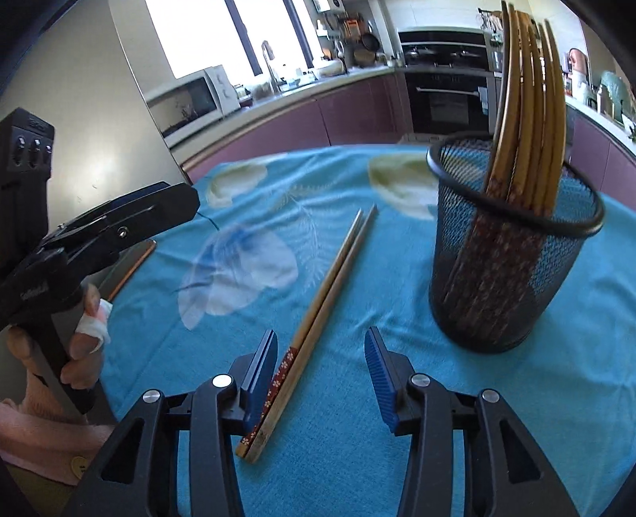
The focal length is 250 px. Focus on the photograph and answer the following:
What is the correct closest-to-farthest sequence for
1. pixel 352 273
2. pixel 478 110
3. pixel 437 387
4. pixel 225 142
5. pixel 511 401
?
pixel 437 387 → pixel 511 401 → pixel 352 273 → pixel 225 142 → pixel 478 110

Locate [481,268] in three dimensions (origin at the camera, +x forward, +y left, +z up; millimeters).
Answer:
(88, -70, 3)

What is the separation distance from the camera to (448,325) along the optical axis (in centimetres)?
13.0

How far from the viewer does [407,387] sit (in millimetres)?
74

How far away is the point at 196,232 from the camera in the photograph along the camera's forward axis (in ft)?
1.001

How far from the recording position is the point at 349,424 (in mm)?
114

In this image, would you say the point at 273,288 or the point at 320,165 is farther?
the point at 320,165

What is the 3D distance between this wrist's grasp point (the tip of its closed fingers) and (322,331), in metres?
0.028

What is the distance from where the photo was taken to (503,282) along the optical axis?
81 mm

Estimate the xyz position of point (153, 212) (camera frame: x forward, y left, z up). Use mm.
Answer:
(83, 69, 26)

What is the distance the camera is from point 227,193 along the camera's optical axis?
1.182ft

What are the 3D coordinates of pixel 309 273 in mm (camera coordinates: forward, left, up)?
(197, 7, 1)

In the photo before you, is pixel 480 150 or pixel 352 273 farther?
pixel 352 273

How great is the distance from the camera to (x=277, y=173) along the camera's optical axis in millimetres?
339

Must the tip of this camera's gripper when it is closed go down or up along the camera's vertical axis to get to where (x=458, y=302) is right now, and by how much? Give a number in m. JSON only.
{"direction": "up", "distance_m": 0.022}

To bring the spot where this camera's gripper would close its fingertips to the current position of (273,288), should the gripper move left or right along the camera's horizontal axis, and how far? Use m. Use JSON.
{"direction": "left", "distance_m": 0.038}

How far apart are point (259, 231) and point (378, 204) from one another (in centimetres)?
12.8

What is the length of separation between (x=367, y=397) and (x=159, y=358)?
17.9cm

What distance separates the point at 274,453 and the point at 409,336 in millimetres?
107

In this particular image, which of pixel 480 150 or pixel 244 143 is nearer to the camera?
pixel 480 150

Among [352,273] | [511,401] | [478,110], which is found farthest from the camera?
[478,110]

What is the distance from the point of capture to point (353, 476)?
0.304ft

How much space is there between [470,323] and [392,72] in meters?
2.396

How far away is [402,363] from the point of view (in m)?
0.088

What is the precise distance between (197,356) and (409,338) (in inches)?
6.19

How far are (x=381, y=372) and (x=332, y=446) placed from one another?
0.199 ft

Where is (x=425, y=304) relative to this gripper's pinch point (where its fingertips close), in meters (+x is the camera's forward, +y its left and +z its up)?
(0.020, -0.069, 0.017)
